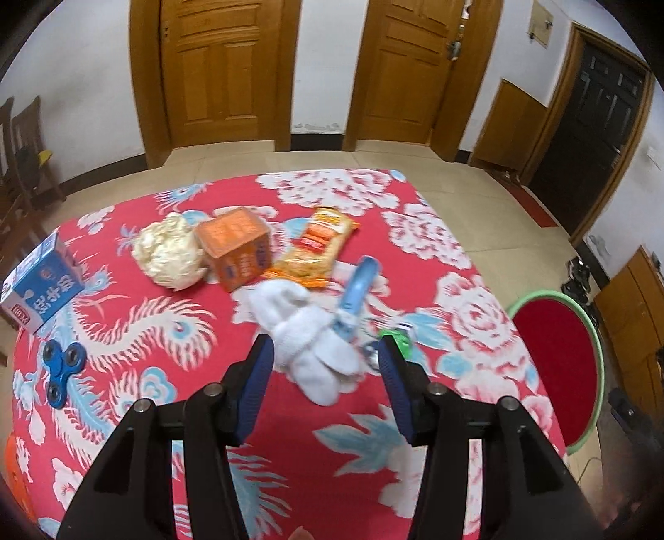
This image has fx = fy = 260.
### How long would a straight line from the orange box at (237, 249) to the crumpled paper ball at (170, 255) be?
The distance is about 0.057 m.

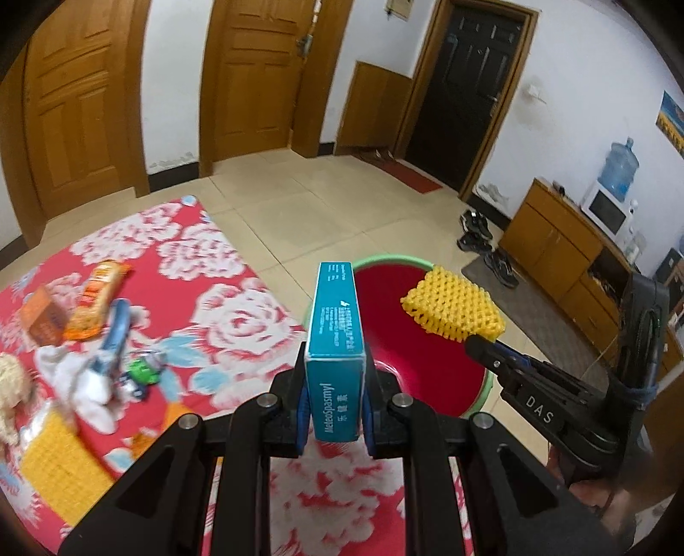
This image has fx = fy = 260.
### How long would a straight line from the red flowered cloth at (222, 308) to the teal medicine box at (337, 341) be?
The distance is about 0.180 m.

